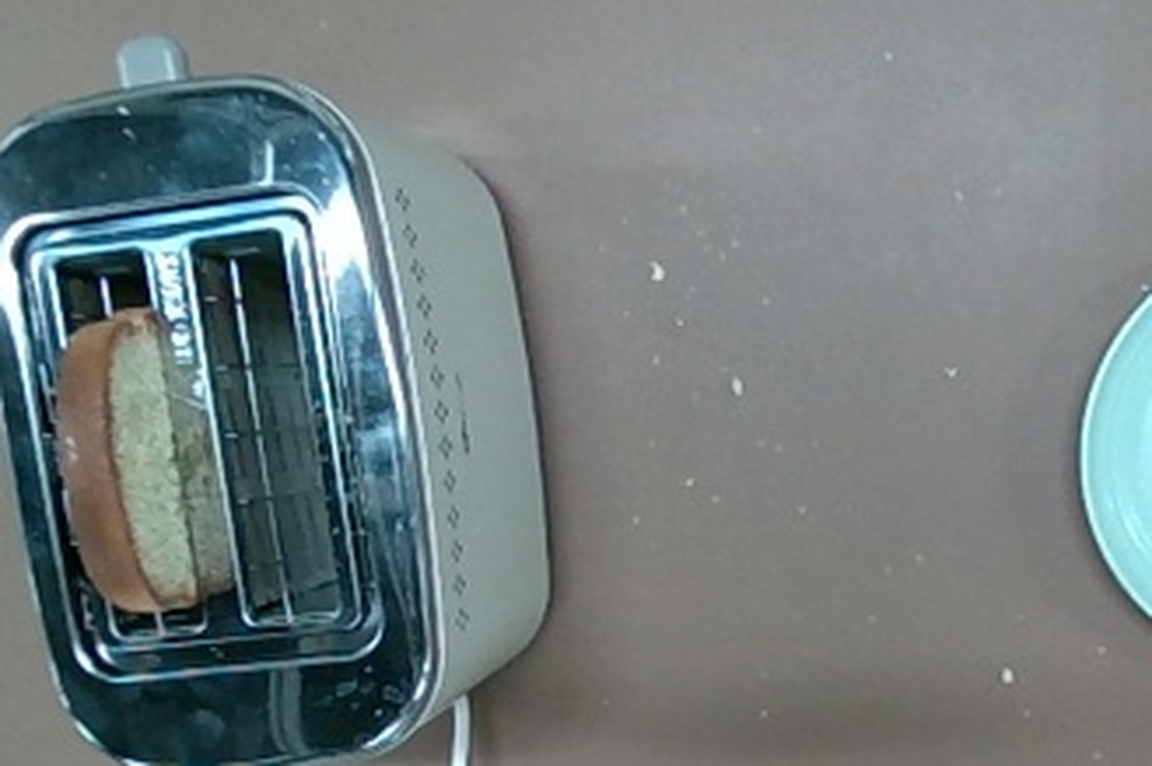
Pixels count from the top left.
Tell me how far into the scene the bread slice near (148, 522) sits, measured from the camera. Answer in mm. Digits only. 448
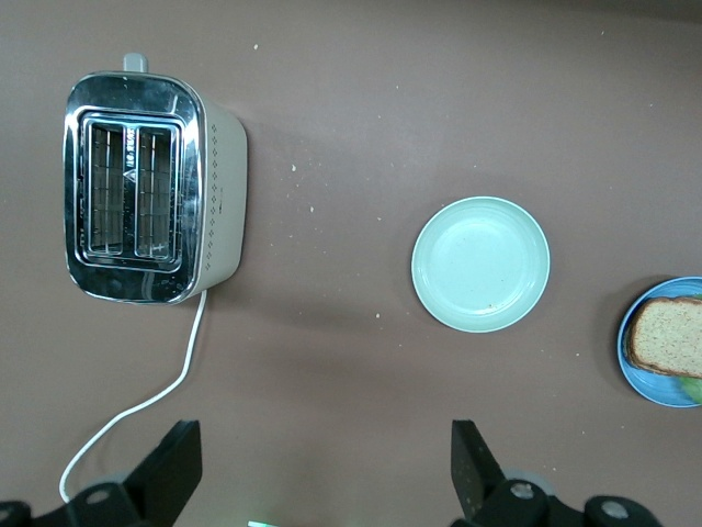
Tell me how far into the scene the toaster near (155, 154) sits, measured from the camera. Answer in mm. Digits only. 460
